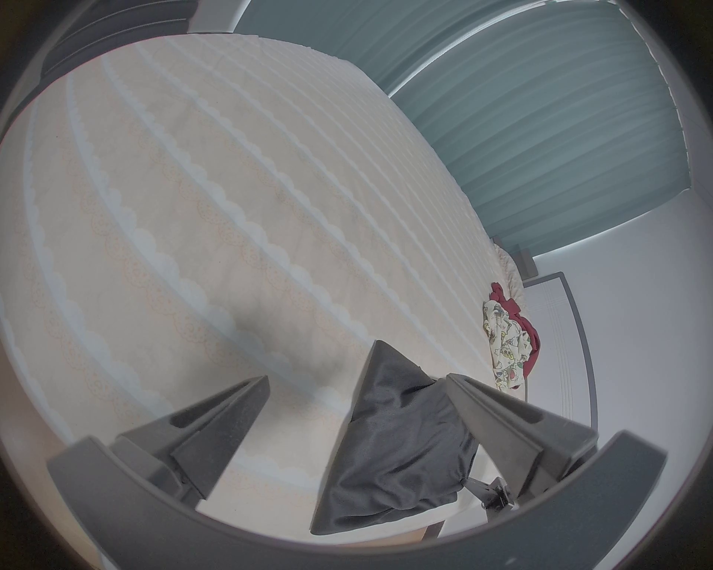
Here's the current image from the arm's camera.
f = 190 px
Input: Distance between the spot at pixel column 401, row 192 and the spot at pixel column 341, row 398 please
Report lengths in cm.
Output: 40.0 cm
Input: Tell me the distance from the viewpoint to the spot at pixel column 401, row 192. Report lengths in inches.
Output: 15.5 in
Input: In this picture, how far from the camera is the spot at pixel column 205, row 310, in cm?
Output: 11.9 cm
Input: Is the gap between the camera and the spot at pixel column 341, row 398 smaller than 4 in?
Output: no
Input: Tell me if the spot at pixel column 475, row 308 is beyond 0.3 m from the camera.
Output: yes
